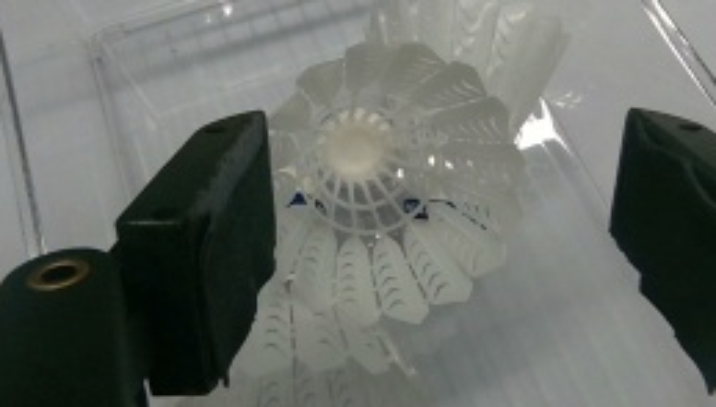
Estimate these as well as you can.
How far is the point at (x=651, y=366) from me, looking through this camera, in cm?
I'd estimate 18.4 cm.
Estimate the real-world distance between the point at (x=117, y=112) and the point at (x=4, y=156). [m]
Estimated: 0.041 m.
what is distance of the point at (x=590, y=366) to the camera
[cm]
Around 18.5 cm.
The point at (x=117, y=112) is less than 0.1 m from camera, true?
No
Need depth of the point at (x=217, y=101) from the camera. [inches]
Roughly 8.9 in from the viewpoint.
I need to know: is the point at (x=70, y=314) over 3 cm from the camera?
Yes
